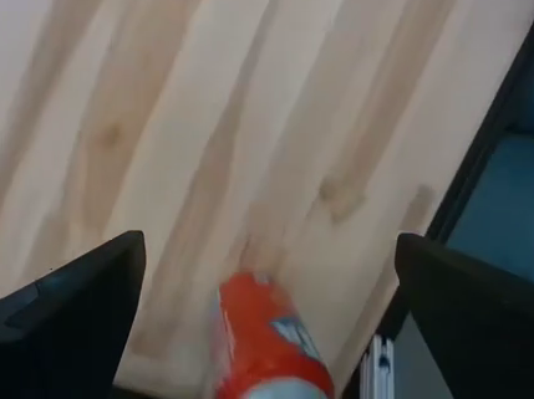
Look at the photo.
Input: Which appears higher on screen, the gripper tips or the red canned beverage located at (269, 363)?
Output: the gripper tips
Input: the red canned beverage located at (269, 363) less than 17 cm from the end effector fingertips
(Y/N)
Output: Y
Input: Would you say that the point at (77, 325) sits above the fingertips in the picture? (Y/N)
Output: N
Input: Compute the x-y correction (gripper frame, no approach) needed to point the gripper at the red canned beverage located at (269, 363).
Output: 0.7 cm to the right / 10.0 cm down
